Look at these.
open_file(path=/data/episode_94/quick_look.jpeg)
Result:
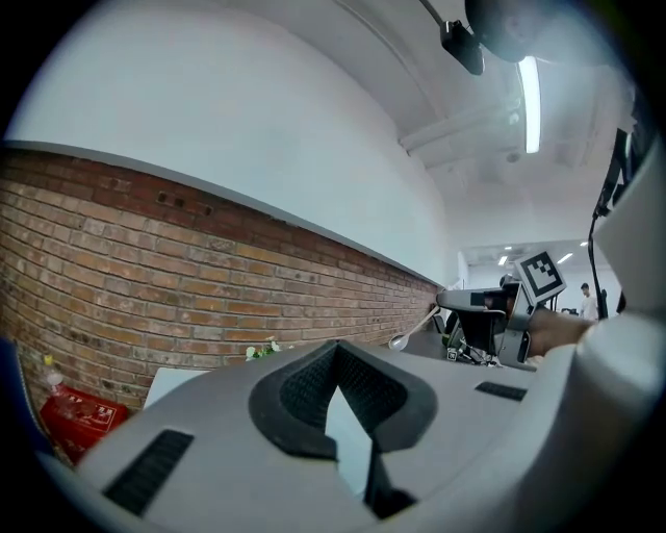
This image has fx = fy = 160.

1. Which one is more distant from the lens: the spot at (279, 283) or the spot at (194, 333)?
The spot at (279, 283)
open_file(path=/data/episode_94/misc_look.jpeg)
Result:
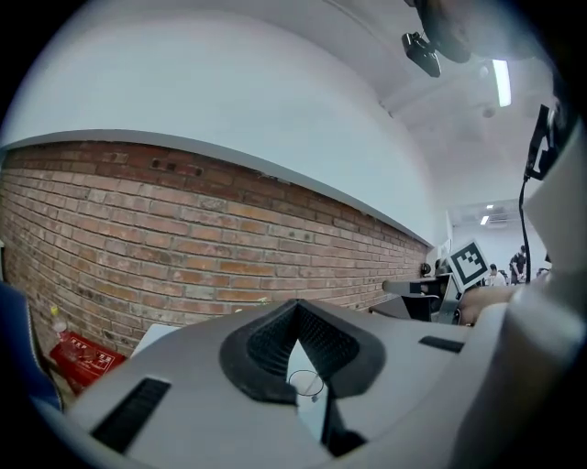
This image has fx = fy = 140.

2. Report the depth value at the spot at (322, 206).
72.0 centimetres
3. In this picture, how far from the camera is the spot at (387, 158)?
87.5 centimetres
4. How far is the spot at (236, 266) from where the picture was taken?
51.7 centimetres
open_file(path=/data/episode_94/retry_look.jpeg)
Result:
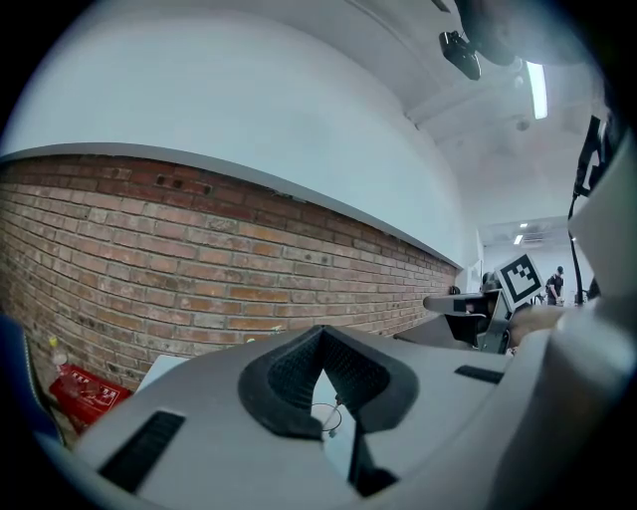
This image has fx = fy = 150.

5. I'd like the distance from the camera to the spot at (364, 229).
81.0 centimetres
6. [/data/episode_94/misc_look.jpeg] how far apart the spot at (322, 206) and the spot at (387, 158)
74.4 centimetres
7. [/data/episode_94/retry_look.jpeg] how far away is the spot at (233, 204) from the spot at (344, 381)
59.3 centimetres
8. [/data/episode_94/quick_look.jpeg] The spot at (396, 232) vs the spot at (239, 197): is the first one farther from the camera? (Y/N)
Y
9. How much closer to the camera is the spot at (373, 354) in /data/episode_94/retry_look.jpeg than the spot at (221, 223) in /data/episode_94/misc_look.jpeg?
43.2 centimetres
